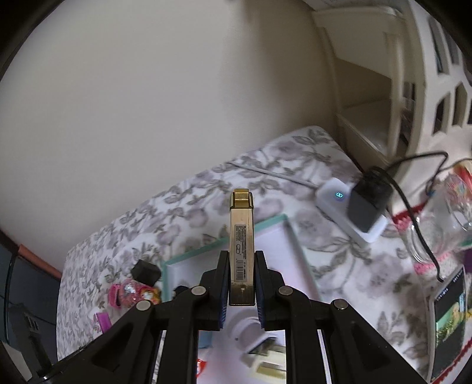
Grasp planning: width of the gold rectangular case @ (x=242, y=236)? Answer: Approximately 0.015 m
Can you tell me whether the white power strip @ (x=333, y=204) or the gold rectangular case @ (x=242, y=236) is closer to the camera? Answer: The gold rectangular case
